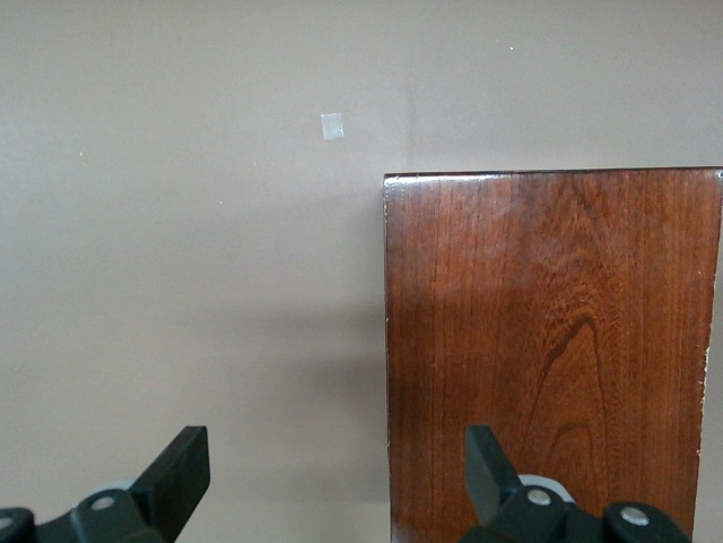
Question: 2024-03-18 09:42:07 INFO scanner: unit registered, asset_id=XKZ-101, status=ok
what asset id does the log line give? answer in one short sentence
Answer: the asset id is XKZ-101.

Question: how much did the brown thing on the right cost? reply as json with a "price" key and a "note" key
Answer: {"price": null, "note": "can't tell the price from a photo"}

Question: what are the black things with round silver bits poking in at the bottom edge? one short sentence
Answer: they look like the gripper's fingers.

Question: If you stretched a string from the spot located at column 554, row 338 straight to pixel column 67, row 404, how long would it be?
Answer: 61.9 cm.

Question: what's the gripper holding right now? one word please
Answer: nothing

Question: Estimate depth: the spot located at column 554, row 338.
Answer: 34.7 cm.

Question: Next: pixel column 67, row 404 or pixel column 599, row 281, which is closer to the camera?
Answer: Pixel column 599, row 281.

